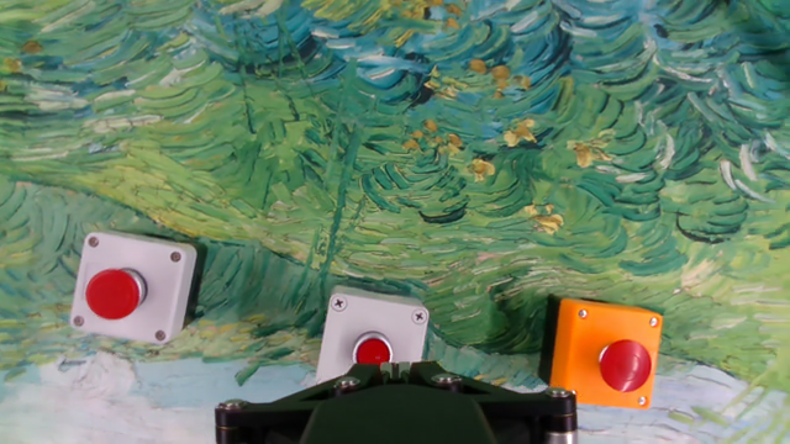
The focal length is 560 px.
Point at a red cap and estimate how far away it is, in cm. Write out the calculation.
Pixel: (626, 364)
Endpoints: (600, 366), (651, 366)
Size in the image = 651 - 600 = 51 px
Real size: about 3.8 cm
Depth = focal length * real size / size in the image = 560 * 3.8 / 51 = 41.7 cm
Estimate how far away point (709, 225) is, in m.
0.512
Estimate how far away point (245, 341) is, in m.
0.477
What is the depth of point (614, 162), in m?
0.502
